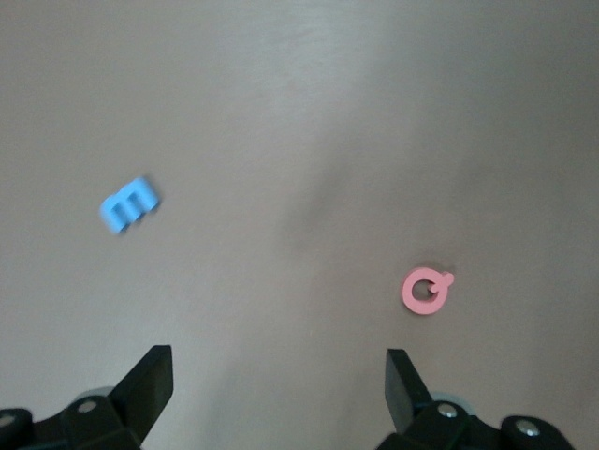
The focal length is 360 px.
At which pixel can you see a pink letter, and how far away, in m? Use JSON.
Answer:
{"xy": [427, 289], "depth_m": 0.262}

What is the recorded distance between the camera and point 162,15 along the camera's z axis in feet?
0.832

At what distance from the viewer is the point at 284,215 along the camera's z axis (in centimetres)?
26.1

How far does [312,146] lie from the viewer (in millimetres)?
258

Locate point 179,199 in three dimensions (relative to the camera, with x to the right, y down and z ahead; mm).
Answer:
(-89, -21, 261)

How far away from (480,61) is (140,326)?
311mm

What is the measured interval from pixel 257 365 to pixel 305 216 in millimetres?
116

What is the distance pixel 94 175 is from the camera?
0.261m

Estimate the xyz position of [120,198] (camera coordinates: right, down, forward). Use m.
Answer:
(-0.129, -0.022, 0.255)

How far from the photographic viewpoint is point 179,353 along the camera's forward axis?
0.268 meters

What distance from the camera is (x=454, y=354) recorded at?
0.872 feet

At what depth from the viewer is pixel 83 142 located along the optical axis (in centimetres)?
26.0

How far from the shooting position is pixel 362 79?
255 mm

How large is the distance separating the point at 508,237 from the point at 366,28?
180mm

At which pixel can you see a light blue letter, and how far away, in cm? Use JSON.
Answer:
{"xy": [129, 204], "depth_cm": 25.5}

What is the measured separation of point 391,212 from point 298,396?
0.152m
